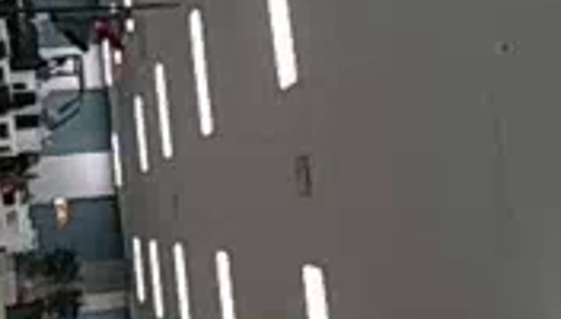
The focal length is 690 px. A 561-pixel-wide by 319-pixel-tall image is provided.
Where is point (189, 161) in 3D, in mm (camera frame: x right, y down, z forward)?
(-1044, 16, 7779)

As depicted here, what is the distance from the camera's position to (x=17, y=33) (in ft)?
30.627

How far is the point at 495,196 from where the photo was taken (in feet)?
8.900

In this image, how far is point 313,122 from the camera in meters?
4.281

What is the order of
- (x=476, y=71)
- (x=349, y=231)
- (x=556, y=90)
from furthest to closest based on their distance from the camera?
(x=349, y=231) > (x=476, y=71) > (x=556, y=90)

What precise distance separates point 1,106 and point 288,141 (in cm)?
548.1

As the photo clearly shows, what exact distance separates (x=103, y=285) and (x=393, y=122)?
10.170 meters

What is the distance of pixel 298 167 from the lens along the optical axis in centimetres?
459.4

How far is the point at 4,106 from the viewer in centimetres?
873.9

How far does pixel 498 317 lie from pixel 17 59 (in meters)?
8.416

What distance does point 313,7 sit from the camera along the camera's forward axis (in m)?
4.113

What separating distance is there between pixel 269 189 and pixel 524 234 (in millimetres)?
2764

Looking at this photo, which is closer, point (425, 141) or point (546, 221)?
point (546, 221)

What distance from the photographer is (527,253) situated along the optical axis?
8.480ft

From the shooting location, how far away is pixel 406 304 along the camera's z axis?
3.424m

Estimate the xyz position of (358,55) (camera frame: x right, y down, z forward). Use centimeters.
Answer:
(38.1, -53.3, 364.2)

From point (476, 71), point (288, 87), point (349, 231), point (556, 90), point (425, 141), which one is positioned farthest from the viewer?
point (288, 87)

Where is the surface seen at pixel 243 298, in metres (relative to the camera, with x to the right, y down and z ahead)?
(-0.345, 1.209, 6.149)

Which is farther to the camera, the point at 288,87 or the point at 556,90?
the point at 288,87

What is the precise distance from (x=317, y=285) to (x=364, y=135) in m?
1.204

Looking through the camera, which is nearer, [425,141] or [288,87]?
[425,141]

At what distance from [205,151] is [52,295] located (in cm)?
687.0

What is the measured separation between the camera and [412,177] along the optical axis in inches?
128.44
